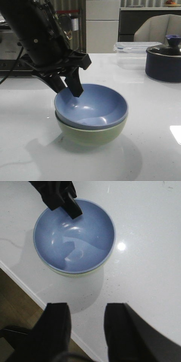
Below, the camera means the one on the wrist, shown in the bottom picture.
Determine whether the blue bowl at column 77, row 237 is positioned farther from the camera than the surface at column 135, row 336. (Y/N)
Y
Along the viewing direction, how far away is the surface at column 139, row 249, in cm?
Around 38.1 centimetres.
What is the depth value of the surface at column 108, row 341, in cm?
About 10.3 centimetres from the camera.
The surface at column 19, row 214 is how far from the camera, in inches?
It's 16.0 inches away.
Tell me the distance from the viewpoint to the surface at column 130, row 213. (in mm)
Maybe 418 millimetres.
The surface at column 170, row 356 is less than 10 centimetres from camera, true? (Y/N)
Y
